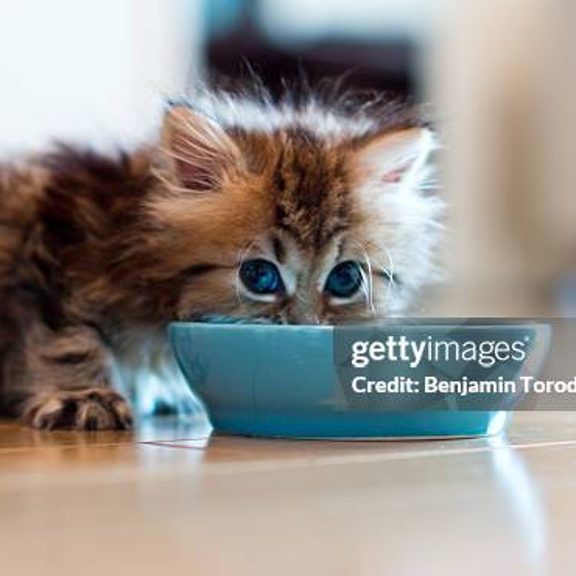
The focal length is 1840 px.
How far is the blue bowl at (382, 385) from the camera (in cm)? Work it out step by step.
Edges: (174, 354), (548, 354)
Real size ≈ 12.0 cm
Size in pixels = 548 - 174 = 374 px
Distance from the camera = focal length * real size / size in pixels = 1840 * 12.0 / 374 = 59.0 cm
